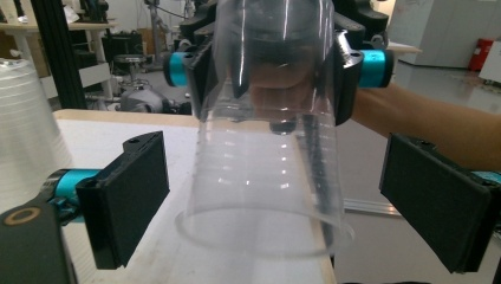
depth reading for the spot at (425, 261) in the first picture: 3.1 ft
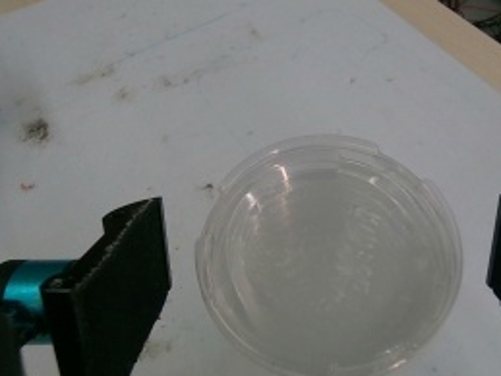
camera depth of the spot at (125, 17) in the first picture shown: 11.8 ft
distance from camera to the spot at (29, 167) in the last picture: 1.1 ft
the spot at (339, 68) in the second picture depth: 1.2 ft
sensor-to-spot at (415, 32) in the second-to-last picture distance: 14.2 ft
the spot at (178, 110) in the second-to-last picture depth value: 7.8 ft
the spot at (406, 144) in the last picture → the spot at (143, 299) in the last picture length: 0.9 ft
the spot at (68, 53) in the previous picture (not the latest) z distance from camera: 4.0 ft
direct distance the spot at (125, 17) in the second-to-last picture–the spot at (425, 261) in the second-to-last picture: 13.8 ft
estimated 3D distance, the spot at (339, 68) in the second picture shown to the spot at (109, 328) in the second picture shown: 1.1 ft
